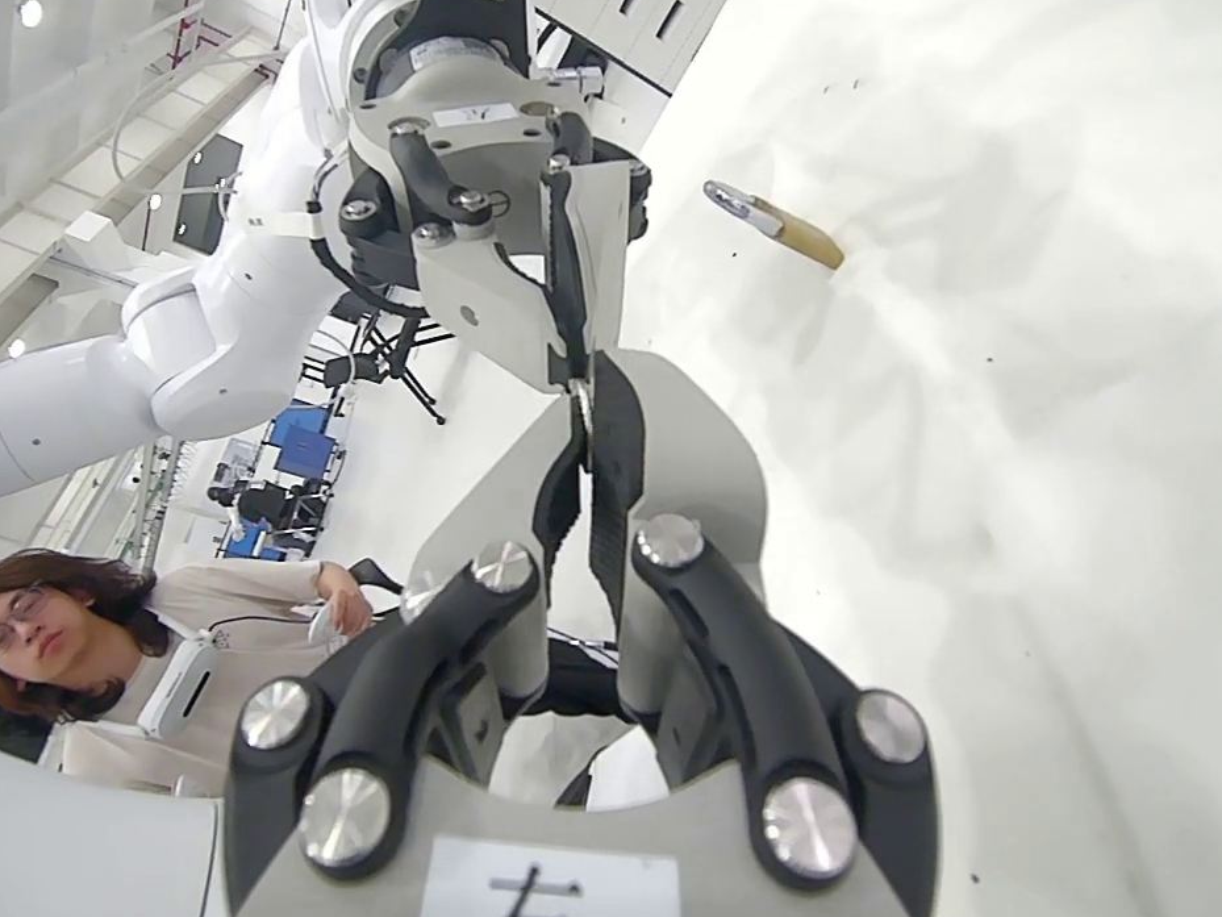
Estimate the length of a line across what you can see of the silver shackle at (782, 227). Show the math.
True span: about 6.9 cm
Endpoints: (704, 184), (842, 260)
Span in the image = sqrt((842 - 704)^2 + (260 - 184)^2) = 158 px
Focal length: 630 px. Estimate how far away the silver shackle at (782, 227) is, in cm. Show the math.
Depth = focal length * true span / span in the image = 630 * 6.9 / 158 = 27.5 cm
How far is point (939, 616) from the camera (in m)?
0.188
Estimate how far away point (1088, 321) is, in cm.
17.4
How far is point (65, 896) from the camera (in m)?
0.276
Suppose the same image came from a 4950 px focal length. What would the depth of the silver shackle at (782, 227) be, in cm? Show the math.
Depth = focal length * true span / span in the image = 4950 * 6.9 / 158 = 216.2 cm
